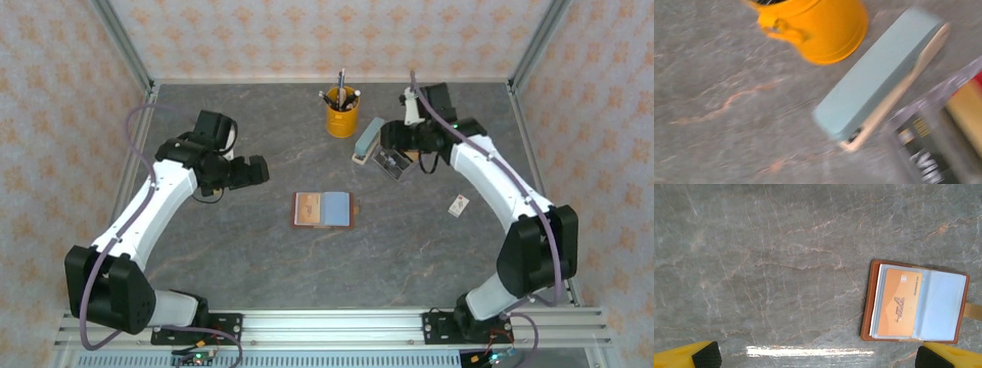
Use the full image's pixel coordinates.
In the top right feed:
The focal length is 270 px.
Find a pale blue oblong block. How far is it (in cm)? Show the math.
Pixel: (879, 81)
Endpoints: (830, 136), (934, 15)
Apparent span = √((934 − 830)² + (136 − 15)²) = 160 px
True span ≈ 14.2 cm
Distance from the camera = focal length × true span ÷ apparent span = 270 × 14.2 ÷ 160 = 24.0 cm
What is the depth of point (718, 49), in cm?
37.4
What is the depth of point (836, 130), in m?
0.223
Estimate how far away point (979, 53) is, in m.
0.261
